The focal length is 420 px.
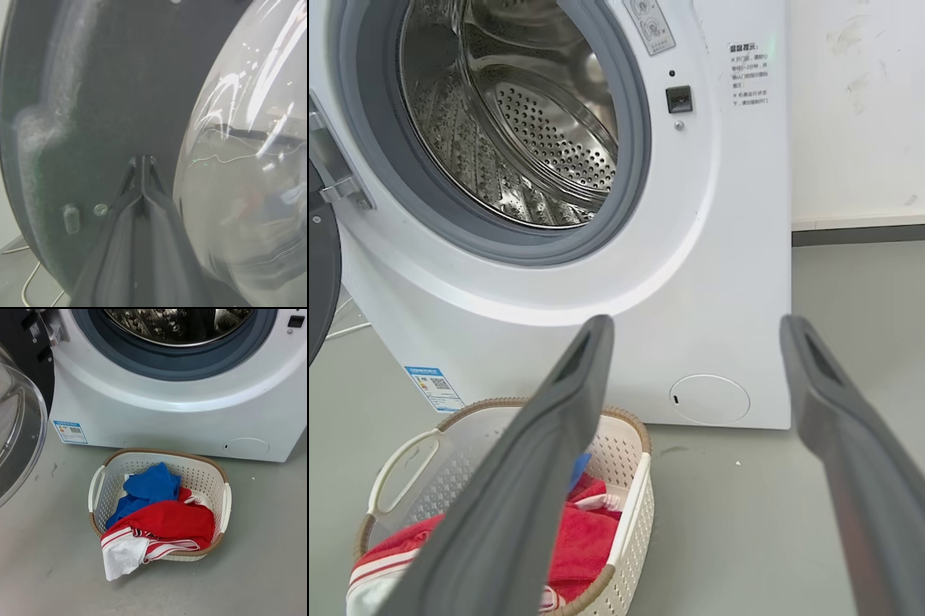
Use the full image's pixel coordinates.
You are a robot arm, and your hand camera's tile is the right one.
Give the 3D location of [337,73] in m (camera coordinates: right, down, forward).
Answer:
(-0.289, -0.245, 0.477)

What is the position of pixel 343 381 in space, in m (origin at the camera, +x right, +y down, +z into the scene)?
(-0.605, 0.164, 1.041)

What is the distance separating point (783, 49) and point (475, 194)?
0.453m

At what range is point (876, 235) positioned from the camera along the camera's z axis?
0.935 m

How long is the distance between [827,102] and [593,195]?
52.6 cm

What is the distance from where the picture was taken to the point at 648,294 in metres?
0.503

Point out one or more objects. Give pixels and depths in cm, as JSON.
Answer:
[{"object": "hinge", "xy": [328, 158], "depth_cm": 52.8}]

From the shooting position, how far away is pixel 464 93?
761mm

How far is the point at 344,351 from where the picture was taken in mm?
1147

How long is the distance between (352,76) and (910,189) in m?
1.001

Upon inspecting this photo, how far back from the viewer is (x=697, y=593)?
0.485 m

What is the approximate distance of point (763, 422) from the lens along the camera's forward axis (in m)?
0.589

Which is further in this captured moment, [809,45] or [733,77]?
[809,45]

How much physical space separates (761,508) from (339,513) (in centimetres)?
65.6

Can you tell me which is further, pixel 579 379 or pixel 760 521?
pixel 760 521

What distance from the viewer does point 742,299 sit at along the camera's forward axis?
466 mm

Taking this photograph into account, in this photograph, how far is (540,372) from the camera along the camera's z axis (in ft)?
2.074

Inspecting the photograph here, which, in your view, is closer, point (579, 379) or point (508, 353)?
point (579, 379)
